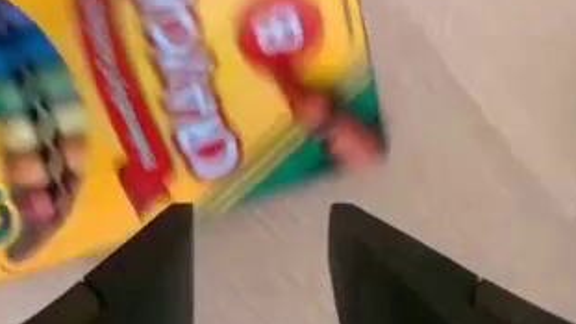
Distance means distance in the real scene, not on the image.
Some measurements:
Question: Checking: how far is the spot at column 397, row 300 from the spot at column 71, row 237? A rough figure will do.
Answer: approximately 7 cm

Question: The spot at column 463, row 274 further away than the spot at column 458, row 54? True or false?
Answer: false

Question: Find the distance between the spot at column 250, row 239 and the camera. A rough figure will do.
Answer: approximately 15 cm

Question: Tell me the distance from the viewpoint to the spot at column 532, row 280. A rough figure will do.
Answer: approximately 16 cm

Question: Tell me how far it is between the spot at column 352, row 187 and the spot at column 532, row 280. A rough figure will do.
Answer: approximately 5 cm

Question: Am I right that the spot at column 397, row 300 is closer to the camera than the spot at column 352, row 187, or not? True or false?
Answer: true

Question: Range to the spot at column 71, row 237? A rough figure will do.
Answer: approximately 12 cm

